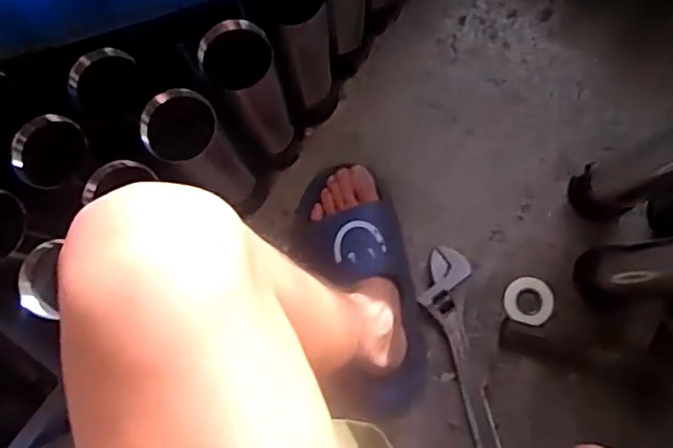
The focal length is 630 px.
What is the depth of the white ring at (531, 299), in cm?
77.6
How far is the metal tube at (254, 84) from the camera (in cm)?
66.3
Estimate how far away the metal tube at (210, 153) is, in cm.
65.0
